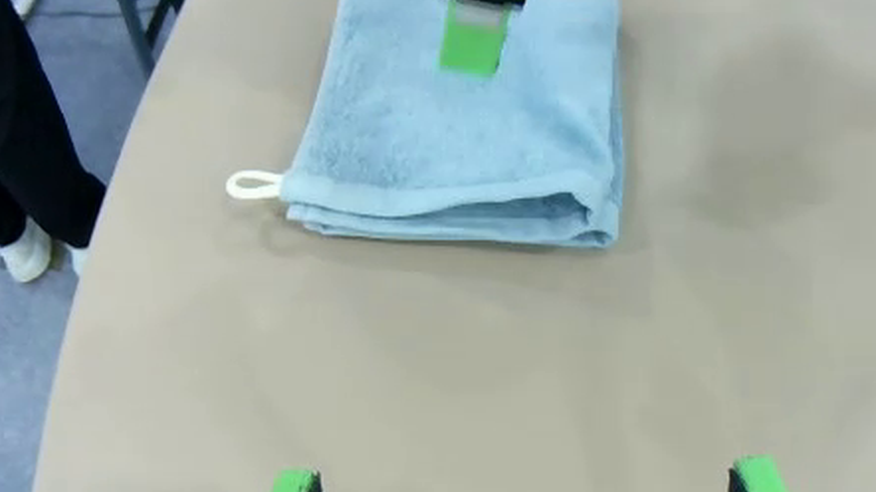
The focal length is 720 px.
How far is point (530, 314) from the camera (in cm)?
35.9
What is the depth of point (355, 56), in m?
0.416
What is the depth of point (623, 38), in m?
0.434
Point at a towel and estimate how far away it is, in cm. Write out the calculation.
Pixel: (452, 116)
Edges: (315, 103), (620, 116)
Apparent span = √((620 − 315)² + (116 − 103)²) = 305 px
Physical span ≈ 17.7 cm
Depth = focal length × physical span / apparent span = 720 × 17.7 / 305 = 41.8 cm
